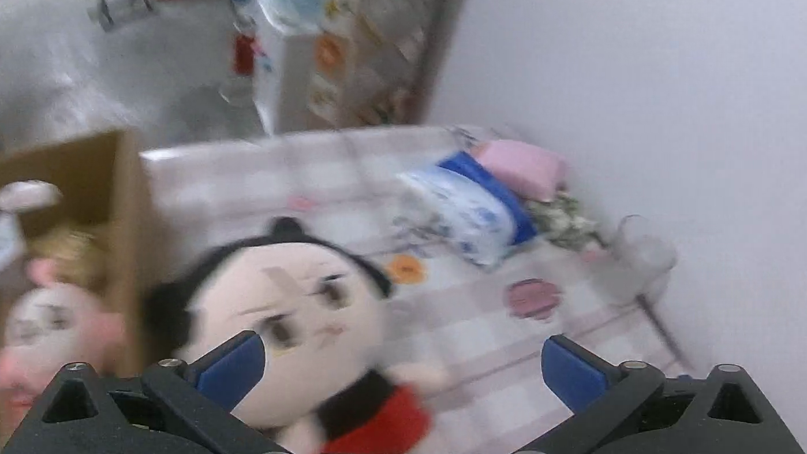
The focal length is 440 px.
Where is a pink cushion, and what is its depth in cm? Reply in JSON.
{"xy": [523, 163], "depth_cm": 48.6}
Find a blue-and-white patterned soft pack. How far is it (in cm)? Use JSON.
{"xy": [471, 214], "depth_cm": 40.8}
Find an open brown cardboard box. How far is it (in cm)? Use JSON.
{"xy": [108, 178], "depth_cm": 32.8}
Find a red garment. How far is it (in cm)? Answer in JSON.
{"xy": [384, 425], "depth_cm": 23.7}
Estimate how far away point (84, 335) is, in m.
0.239
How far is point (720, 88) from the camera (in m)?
0.329
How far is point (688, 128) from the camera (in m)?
0.375
